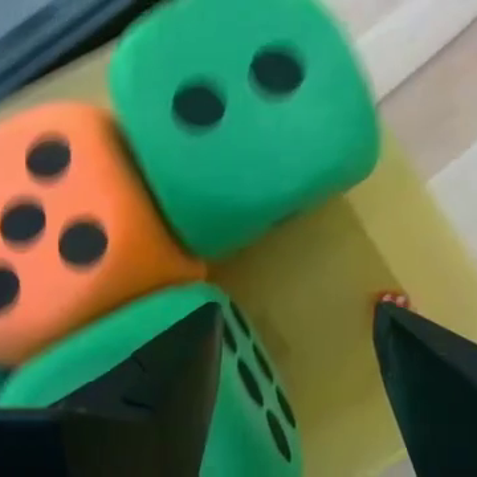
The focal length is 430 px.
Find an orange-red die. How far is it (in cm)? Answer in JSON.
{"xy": [48, 245], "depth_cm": 13.7}
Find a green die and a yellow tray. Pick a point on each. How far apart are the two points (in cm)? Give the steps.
Green die: at (241, 98), depth ≈ 13.4 cm
Yellow tray: at (371, 244), depth ≈ 21.0 cm
Offset across the image ≈ 7.6 cm
Depth offset = 21.0 - 13.4 = 7.6 cm
Distance = sqrt(offset across the image^2 + depth offset^2) = sqrt(7.6^2 + 7.6^2) = 10.7 cm
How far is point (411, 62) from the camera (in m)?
0.23
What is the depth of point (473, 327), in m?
0.19
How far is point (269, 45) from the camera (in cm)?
13.6
